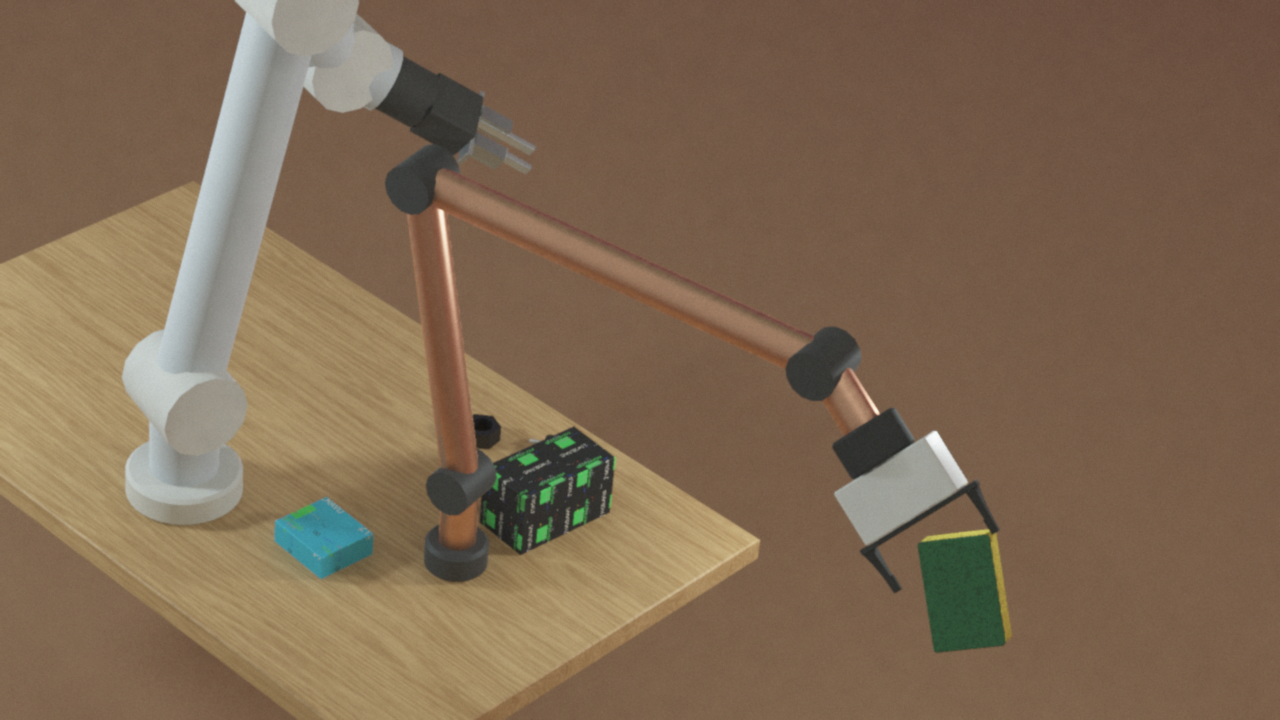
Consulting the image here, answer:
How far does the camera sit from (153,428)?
3.18 metres

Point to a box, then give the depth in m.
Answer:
(548, 490), 3.194 m

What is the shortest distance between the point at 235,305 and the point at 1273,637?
5.901 feet

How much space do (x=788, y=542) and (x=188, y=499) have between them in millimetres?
1324

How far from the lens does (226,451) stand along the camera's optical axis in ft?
10.71

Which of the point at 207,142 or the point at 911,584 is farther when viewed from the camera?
the point at 207,142

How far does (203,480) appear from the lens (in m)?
3.21

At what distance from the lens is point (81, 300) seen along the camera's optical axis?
3539 mm

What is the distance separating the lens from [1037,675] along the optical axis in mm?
4111

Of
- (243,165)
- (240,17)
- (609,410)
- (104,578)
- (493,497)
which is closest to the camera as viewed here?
(243,165)

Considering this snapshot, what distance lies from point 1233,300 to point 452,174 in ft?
7.65

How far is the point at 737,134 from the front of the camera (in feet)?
17.21

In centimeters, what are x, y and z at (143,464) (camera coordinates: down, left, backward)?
(11.4, 54.3, -323.3)

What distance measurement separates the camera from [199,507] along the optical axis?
3195 mm

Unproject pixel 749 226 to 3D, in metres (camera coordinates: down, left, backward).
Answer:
(-0.226, -0.185, -5.000)

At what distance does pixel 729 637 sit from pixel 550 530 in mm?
935

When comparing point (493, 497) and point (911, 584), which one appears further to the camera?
point (911, 584)

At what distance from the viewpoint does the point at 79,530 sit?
318.5 cm
